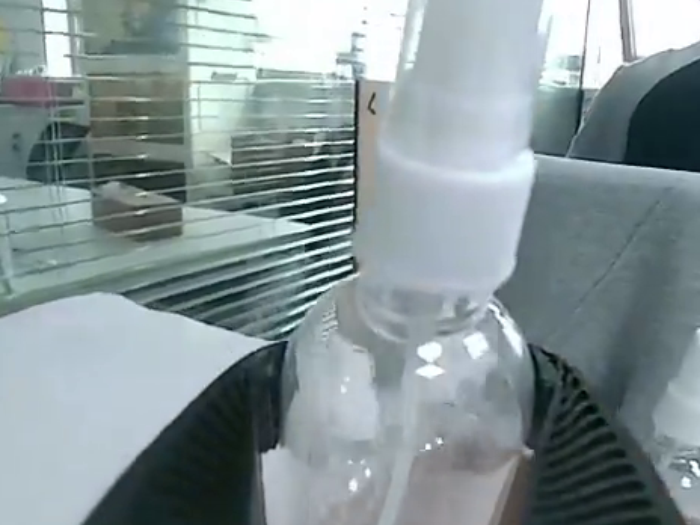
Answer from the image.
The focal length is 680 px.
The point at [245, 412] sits 106 mm from the camera.
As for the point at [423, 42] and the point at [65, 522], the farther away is the point at [65, 522].
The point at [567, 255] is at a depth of 505 mm.
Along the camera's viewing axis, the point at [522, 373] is 113 mm out.
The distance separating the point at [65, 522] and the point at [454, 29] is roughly 382 mm.
